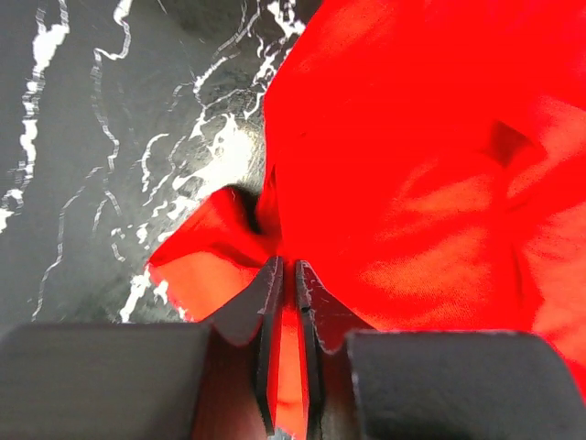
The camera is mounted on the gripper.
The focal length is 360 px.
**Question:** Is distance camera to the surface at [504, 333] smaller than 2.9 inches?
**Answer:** Yes

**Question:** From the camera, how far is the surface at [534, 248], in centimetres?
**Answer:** About 19.4 centimetres

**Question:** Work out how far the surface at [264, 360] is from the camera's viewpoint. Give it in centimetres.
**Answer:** About 7.7 centimetres

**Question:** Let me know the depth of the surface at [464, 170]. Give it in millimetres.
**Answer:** About 194 millimetres

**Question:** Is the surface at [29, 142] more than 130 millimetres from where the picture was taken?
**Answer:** Yes

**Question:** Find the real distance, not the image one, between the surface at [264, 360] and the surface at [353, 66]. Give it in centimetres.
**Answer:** About 15.2 centimetres

